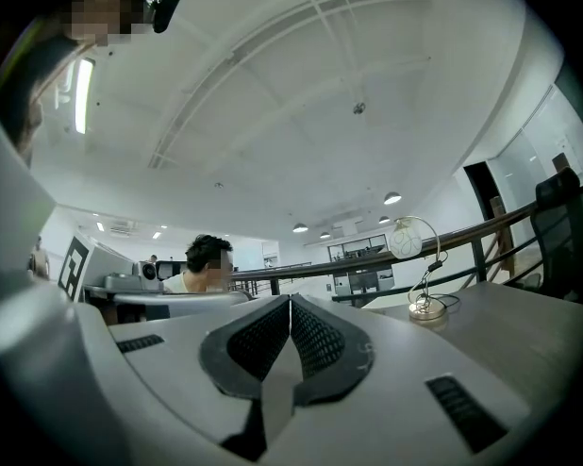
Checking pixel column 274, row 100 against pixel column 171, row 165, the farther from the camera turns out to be pixel column 171, row 165.
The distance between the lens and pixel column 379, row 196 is 12.5 ft.
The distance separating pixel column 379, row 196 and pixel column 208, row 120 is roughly 14.8 ft.
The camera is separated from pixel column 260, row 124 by 5.9 ft.
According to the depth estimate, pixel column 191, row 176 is 7.9 ft from the camera.
